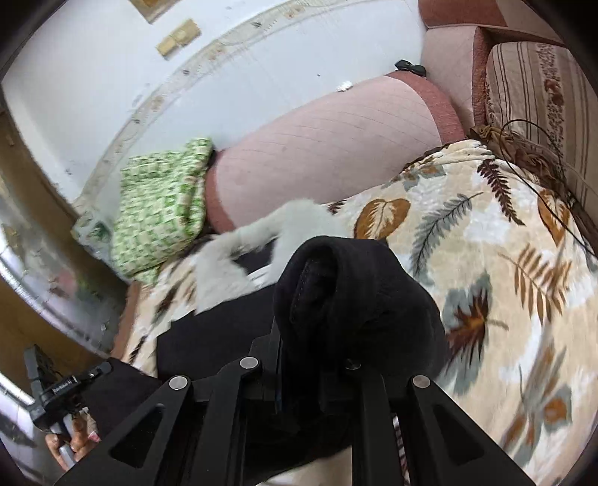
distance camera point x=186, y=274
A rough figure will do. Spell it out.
Sixty-five centimetres

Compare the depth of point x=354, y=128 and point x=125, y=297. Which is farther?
Point x=125, y=297

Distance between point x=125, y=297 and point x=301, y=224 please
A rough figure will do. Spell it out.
One hundred twenty-two centimetres

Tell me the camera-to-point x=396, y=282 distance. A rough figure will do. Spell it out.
Ten centimetres

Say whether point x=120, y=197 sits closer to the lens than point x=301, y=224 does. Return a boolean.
False

